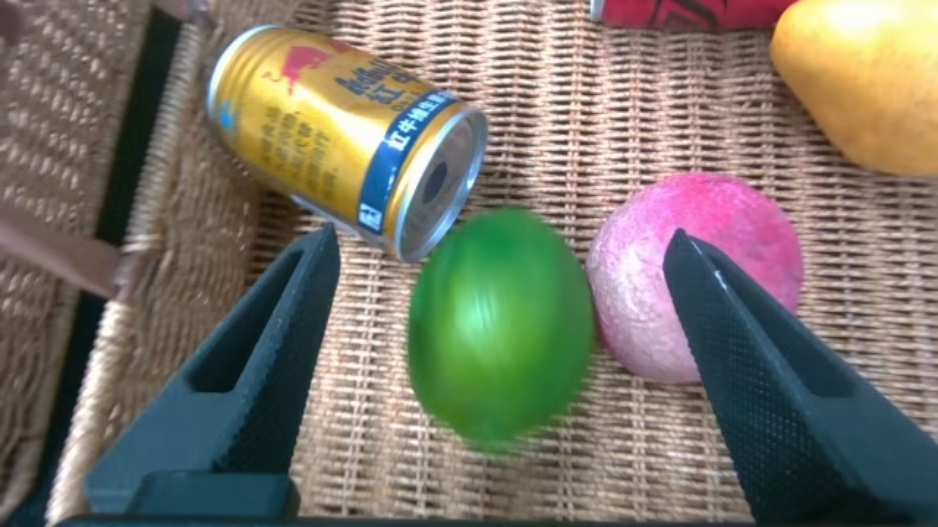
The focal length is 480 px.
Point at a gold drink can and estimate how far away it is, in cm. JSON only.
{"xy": [349, 142], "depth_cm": 16.1}
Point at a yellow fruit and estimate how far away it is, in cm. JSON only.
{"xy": [865, 81], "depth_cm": 16.9}
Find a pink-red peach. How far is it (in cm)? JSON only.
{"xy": [639, 290], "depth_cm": 14.4}
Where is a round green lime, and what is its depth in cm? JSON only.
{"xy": [500, 344], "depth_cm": 13.6}
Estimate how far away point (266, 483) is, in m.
0.067
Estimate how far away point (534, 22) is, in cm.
24.1
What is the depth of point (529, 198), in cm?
22.0
